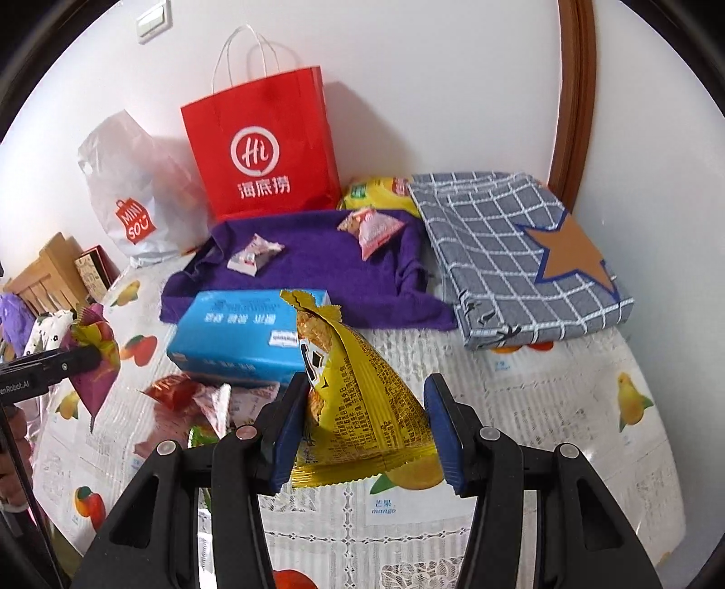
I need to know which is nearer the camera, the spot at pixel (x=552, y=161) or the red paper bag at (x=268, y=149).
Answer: The red paper bag at (x=268, y=149), it seems.
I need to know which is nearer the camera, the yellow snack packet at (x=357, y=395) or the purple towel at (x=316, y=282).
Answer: The yellow snack packet, it seems.
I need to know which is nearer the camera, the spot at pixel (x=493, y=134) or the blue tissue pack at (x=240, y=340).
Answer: The blue tissue pack at (x=240, y=340), it seems.
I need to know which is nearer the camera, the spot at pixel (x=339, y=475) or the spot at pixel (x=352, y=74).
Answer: The spot at pixel (x=339, y=475), it seems.
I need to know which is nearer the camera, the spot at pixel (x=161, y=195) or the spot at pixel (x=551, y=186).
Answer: The spot at pixel (x=161, y=195), it seems.
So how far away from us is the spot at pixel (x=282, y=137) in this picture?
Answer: Approximately 34.3 cm.
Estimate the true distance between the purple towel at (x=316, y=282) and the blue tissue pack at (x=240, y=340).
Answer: Approximately 15.3 cm.
